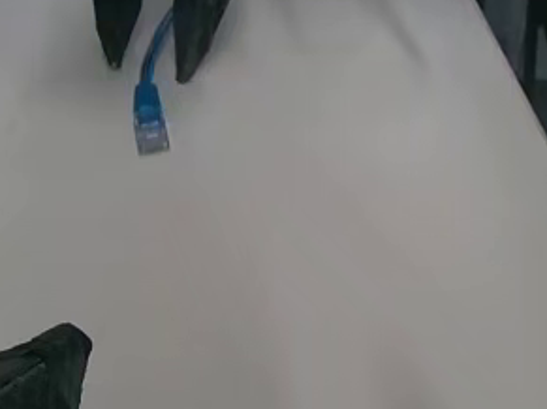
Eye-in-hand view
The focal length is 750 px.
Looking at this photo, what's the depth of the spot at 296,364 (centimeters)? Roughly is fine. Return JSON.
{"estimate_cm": 20}
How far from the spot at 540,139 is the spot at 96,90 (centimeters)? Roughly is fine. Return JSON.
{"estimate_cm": 18}
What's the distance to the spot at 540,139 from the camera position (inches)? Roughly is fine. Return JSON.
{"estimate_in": 11}
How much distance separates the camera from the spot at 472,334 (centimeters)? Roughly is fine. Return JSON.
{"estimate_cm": 20}
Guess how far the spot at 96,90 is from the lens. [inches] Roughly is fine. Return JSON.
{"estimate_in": 12}
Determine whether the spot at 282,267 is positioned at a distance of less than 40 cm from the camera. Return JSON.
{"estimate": true}
